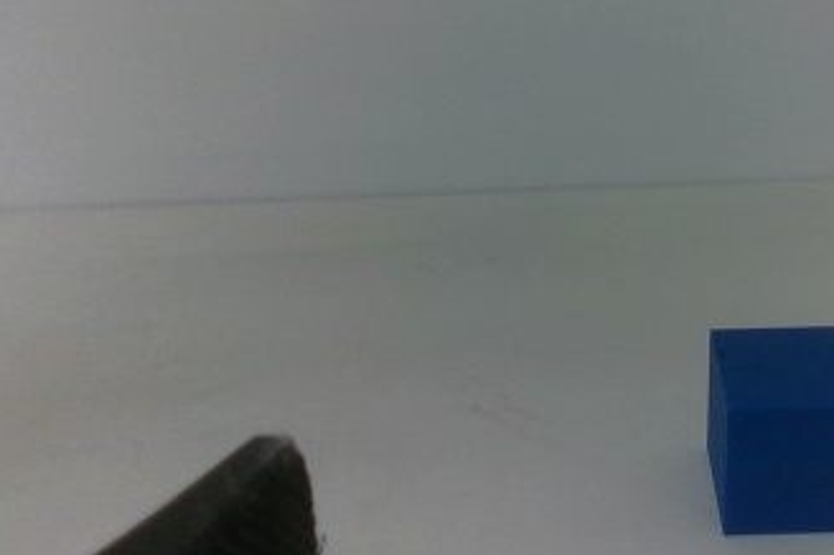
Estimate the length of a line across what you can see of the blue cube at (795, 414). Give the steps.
True size ≈ 6.7 cm
Edge pixels: (795, 329), (795, 530)
Apparent size = 530 − 329 = 201 px
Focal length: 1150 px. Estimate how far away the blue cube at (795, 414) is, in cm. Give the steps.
Depth = focal length × true size / apparent size = 1150 × 6.7 / 201 = 38.3 cm
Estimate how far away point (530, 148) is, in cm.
65.7
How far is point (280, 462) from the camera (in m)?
0.107
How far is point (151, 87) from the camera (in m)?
0.634
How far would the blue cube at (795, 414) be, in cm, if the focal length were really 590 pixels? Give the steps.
Depth = focal length × true size / apparent size = 590 × 6.7 / 201 = 19.7 cm
